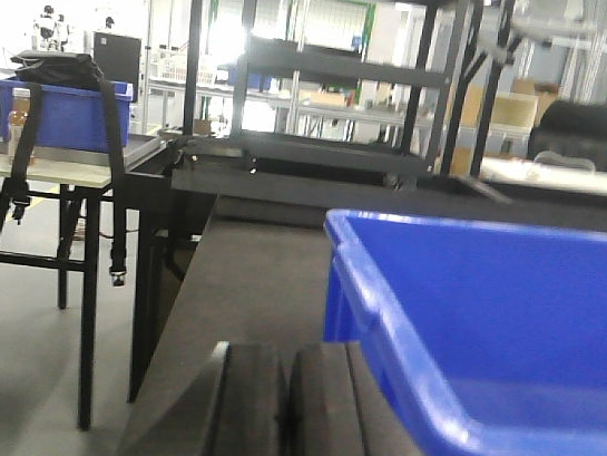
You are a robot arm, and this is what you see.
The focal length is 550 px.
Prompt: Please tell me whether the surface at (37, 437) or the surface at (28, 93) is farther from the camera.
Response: The surface at (37, 437)

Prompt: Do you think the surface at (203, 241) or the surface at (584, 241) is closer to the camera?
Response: The surface at (584, 241)

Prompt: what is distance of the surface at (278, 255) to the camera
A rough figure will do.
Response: Approximately 0.99 m

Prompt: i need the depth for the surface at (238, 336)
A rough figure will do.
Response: Approximately 0.67 m

